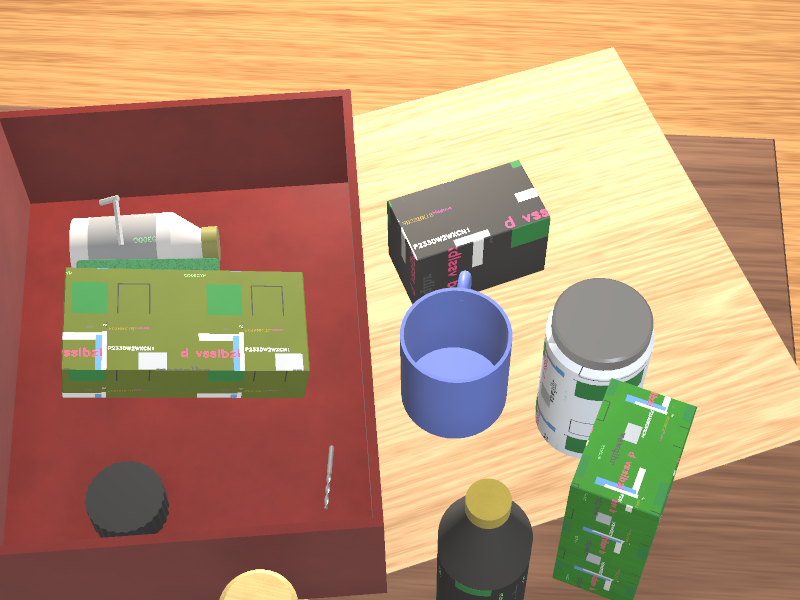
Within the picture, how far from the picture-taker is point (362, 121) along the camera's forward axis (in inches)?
53.29

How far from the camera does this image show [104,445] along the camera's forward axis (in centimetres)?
116.6

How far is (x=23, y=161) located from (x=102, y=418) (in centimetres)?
24.2

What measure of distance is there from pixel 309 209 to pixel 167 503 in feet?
1.01

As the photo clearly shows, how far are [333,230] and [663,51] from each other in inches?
47.52

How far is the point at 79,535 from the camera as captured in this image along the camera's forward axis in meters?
1.12

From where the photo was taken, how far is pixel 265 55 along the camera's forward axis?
2.34 meters

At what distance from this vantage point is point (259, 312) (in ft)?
3.59

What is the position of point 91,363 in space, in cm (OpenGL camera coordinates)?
(-22.2, -4.6, -104.4)

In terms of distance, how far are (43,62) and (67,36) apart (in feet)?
0.21

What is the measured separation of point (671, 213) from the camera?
129.1cm

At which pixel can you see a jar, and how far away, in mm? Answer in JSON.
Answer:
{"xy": [589, 356], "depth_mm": 1034}

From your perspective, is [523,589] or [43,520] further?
[43,520]

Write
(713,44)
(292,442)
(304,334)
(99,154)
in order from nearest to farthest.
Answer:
1. (304,334)
2. (292,442)
3. (99,154)
4. (713,44)

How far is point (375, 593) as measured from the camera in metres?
1.10

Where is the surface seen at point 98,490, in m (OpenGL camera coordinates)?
(-0.232, -0.147, -1.115)

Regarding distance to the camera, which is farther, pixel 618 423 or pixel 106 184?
pixel 106 184

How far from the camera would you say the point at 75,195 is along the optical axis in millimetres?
1296
